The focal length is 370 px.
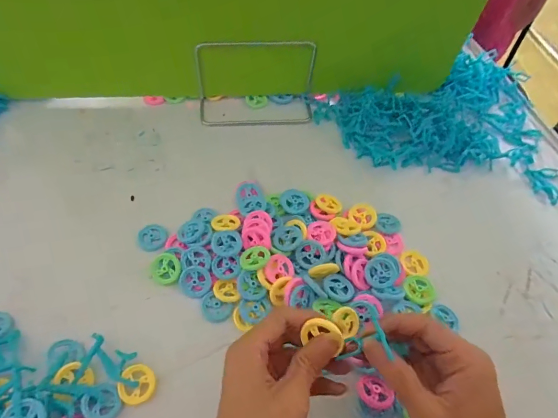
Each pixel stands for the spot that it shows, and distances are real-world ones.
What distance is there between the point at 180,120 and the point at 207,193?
0.390 feet

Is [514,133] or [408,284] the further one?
[514,133]

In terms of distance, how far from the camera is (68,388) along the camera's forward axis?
27.7 cm

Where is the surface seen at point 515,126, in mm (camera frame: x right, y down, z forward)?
(317, -111, 519)

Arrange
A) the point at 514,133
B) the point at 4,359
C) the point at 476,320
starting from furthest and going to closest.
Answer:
the point at 514,133
the point at 476,320
the point at 4,359

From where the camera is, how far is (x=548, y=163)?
491 mm

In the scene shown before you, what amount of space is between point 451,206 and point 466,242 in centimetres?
4.7

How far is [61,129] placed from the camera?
43.9 cm

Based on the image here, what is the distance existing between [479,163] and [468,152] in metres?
0.018

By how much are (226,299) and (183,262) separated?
5.5 centimetres

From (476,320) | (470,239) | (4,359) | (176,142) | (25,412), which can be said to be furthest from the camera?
(176,142)

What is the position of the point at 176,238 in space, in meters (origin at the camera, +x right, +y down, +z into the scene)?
(-0.107, 0.031, 0.374)

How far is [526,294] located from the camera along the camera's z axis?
0.382 meters

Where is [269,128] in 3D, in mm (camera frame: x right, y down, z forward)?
(-14, -109, 495)

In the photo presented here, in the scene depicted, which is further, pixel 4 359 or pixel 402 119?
pixel 402 119

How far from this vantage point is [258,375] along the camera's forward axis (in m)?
0.233

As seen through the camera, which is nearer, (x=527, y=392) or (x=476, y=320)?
(x=527, y=392)

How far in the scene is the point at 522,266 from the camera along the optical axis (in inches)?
15.76

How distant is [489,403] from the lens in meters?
0.238

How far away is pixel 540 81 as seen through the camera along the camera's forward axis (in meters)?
1.359

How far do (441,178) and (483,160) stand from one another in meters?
0.061

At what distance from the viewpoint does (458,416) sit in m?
0.234

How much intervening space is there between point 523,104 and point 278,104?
34.9 cm
